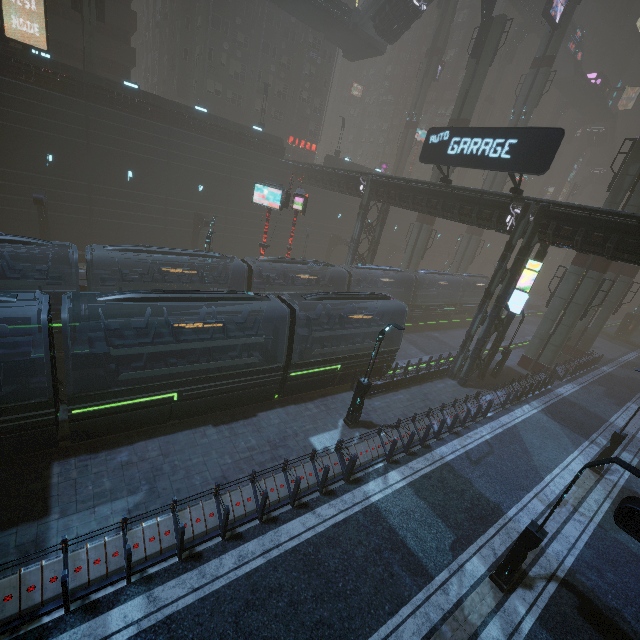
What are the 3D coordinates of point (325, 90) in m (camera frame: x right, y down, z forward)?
(0.79, -33.01, 46.03)

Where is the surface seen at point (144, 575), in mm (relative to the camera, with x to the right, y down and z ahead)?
(-4482, 6525, 8172)

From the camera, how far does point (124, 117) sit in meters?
26.5

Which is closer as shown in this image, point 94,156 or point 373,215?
point 94,156

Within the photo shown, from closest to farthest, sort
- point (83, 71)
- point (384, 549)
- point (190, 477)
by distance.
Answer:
point (384, 549), point (190, 477), point (83, 71)

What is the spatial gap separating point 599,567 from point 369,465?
8668mm

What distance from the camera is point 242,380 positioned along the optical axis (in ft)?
45.6

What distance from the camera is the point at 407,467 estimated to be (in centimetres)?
1380

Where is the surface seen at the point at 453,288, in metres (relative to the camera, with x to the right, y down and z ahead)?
(14.74, -3.48, 35.34)

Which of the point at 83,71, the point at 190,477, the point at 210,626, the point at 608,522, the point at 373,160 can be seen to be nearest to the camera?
the point at 210,626

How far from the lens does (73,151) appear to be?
25.8 m

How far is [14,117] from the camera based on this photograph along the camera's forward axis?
2314cm

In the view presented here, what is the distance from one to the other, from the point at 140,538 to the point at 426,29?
8839cm

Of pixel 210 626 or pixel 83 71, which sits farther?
pixel 83 71

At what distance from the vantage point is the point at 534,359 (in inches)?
1059

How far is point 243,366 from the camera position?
14680mm

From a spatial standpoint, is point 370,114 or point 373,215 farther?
point 370,114

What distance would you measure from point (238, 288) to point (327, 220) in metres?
25.4

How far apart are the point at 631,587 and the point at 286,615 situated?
1210cm

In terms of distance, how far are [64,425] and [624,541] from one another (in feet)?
73.7

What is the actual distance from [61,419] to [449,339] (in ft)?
103

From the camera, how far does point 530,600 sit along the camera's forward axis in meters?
9.87

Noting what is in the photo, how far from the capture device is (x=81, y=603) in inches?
292
